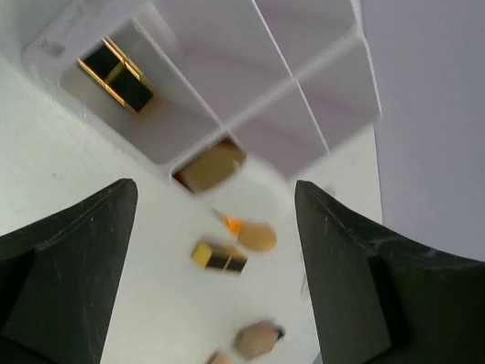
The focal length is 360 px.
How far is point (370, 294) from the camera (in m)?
0.07
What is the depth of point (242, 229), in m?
0.44
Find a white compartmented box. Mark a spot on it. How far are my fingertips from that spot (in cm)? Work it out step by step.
Where the fingertips would meet: pixel (213, 188), depth: about 14.9 cm
White compartmented box: pixel (232, 16), depth: about 21.1 cm
Forward = object depth - fingertip depth = 21.1 - 14.9 = 6.2 cm
Right of the fingertips: about 0.9 cm
Down from the fingertips: about -9.4 cm
Distance = sqrt(forward^2 + right^2 + down^2) = sqrt(6.2^2 + 0.9^2 + (-9.4)^2) = 11.3 cm
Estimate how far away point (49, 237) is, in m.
0.09
